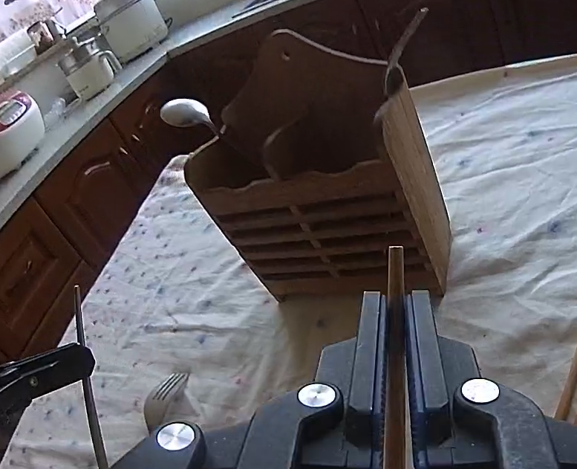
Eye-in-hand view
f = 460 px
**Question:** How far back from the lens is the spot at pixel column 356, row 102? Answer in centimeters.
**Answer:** 28.1 centimeters

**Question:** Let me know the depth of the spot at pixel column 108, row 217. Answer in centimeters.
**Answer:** 127.0 centimeters

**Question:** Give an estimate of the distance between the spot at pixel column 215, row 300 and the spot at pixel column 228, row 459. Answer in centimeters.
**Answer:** 34.7 centimeters

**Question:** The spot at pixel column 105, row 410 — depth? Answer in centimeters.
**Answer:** 37.4 centimeters

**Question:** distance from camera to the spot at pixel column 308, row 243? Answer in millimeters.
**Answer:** 310 millimeters

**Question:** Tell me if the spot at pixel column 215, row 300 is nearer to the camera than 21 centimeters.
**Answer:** no

